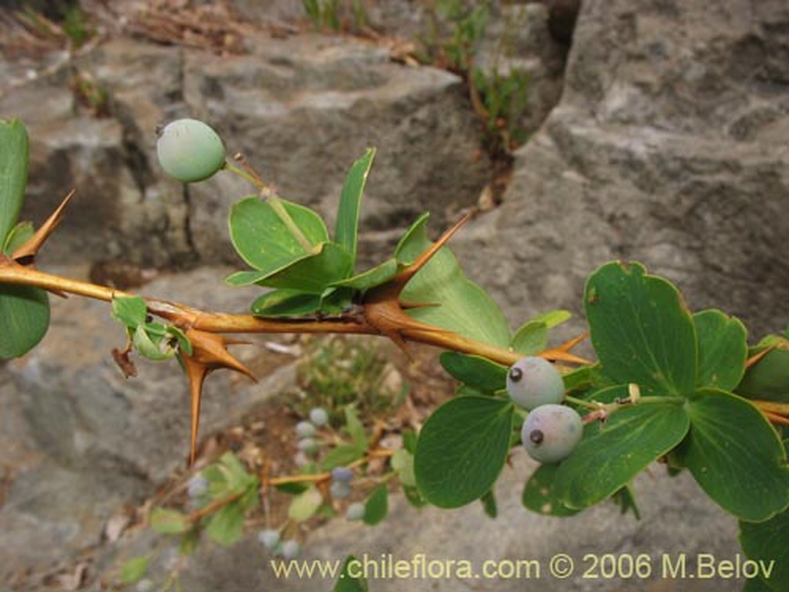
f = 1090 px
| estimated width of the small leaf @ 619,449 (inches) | 0.4 |
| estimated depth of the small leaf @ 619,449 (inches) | 5.5 |
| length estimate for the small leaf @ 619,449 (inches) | 0.8 |
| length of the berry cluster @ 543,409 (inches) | 0.5 |
